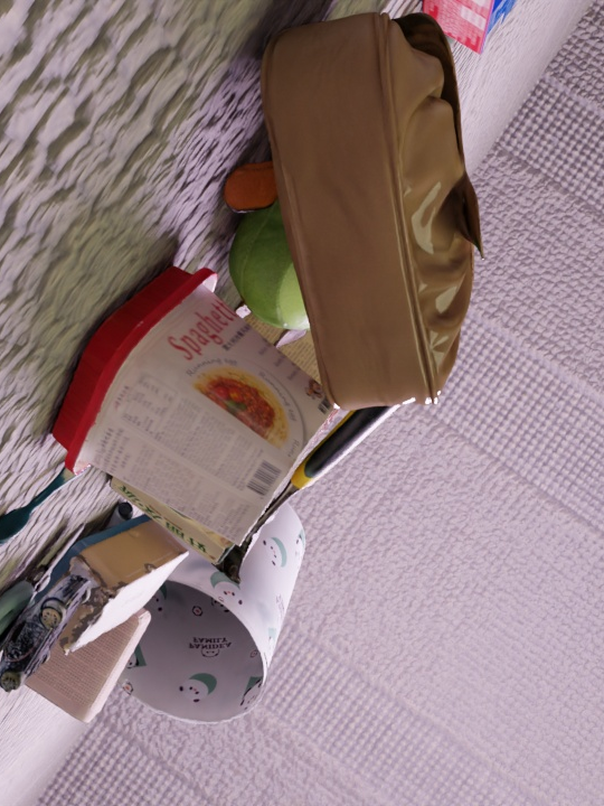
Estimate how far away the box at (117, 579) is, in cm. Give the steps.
Edges: (62, 634), (191, 552)
Physical size ≈ 13.5 cm
Apparent size = √((191 − 62)² + (634 − 552)²) = 153 px
Focal length ≈ 1030 px
Distance = focal length × physical size / apparent size = 1030 × 13.5 / 153 = 90.9 cm
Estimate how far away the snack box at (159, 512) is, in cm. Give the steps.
Edges: (308, 331), (163, 528)
Physical size ≈ 20.3 cm
Apparent size = √((308 − 163)² + (528 − 331)²) = 245 px
Distance = focal length × physical size / apparent size = 1030 × 20.3 / 245 = 85.3 cm
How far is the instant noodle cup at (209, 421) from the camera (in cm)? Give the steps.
Edges: (213, 272), (74, 470)
Physical size ≈ 13.7 cm
Apparent size = √((213 − 74)² + (470 − 272)²) = 242 px
Distance = focal length × physical size / apparent size = 1030 × 13.7 / 242 = 58.3 cm
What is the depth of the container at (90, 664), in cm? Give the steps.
Edges: (146, 610), (75, 719)
Physical size ≈ 12.9 cm
Apparent size = √((146 − 75)² + (719 − 610)²) = 130 px
Distance = focal length × physical size / apparent size = 1030 × 12.9 / 130 = 102.2 cm
